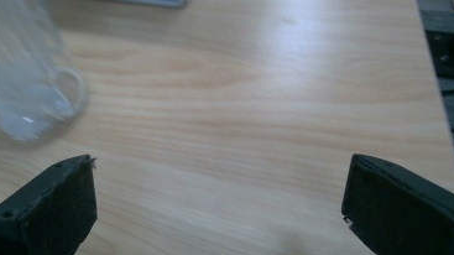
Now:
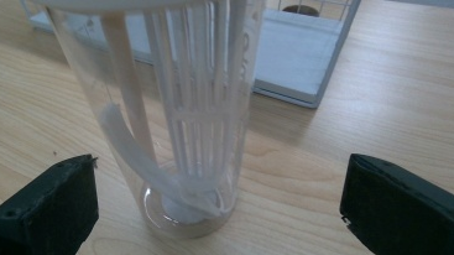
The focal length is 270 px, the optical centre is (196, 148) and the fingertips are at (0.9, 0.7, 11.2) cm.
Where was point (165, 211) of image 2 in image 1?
[2, 130]
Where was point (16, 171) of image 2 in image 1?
out of view
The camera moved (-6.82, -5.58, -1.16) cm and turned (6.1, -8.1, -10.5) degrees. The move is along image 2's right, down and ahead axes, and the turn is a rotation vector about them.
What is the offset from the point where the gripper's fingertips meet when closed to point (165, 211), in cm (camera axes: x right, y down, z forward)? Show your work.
Match in image 1: (2, 130)
Lens distortion: small
Corrected for the turn = (2, 130) rotated by (-6.1, 8.1, 10.5) degrees = (59, 130)
Parallax in x = 59 − 165 = -106 px
Pixels from centre = 59 − 196 = -137 px
Depth = (focal length × move right − pixels from centre × move ahead) ÷ parallax = (270 × (-6.82) − (-137) × (-1.16)) ÷ (-106) = (-1841.4 − 158.92) ÷ (-106) = -2000.32 ÷ (-106) = 18.9 cm
Right of the camera = (x − centre x) × depth ÷ focal length = (165 − 196) × 18.9 ÷ 270 = -2.2 cm
Down from the camera = (y − centre y) × depth ÷ focal length = (211 − 148) × 18.9 ÷ 270 = 4.4 cm
From the fingertips = (right, down, depth) − fingertips = (-2.2, 4.4, 18.9) − (0.9, 0.7, 11.2) = (-3.1, 3.7, 7.7) cm
Is that point where the fingertips would close? no
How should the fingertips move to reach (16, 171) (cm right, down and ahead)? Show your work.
Match in image 1: out of view, so can't triangulate
Estimated depth ≈ 22.3 cm
Right of the camera = (x − centre x) × depth ÷ focal length = (16 − 196) × 22.3 ÷ 270 = -14.9 cm
Down from the camera = (y − centre y) × depth ÷ focal length = (171 − 148) × 22.3 ÷ 270 = 1.9 cm
From the fingertips = (right, down, depth) − fingertips = (-14.9, 1.9, 22.3) − (0.9, 0.7, 11.2) = (-15.8, 1.2, 11.1) cm
Is that point where the fingertips would close? no
